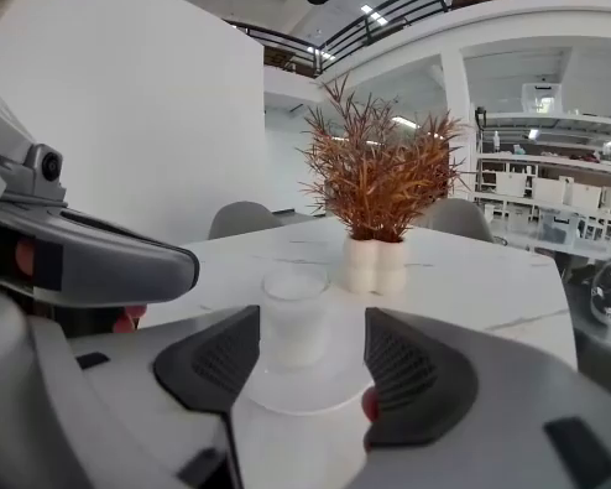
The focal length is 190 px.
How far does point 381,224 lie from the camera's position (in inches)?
8.21

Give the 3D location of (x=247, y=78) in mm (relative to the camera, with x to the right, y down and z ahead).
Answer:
(-458, -1267, 1079)

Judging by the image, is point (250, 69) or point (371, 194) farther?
point (250, 69)

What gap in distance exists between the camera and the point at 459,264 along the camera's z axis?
0.30m

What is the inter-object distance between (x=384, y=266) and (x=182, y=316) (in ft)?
0.92

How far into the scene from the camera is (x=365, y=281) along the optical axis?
0.24 meters

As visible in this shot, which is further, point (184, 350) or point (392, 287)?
point (392, 287)

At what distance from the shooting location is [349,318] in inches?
8.85

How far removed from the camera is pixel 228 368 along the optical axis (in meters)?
0.08

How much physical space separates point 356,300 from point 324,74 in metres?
3.87

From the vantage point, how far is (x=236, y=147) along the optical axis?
1169 millimetres

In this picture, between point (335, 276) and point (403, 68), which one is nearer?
point (335, 276)

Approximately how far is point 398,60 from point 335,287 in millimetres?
2915

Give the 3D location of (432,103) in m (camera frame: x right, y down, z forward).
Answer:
(2.791, -2.999, 2.883)

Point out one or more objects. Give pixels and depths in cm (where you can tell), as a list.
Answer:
- clear glass dish (302,384)
- clear glass cup (294,317)
- white vase (370,263): 23.1 cm

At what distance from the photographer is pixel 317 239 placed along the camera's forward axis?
0.51 meters

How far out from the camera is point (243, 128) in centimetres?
116.9

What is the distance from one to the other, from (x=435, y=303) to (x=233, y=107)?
150.9 cm
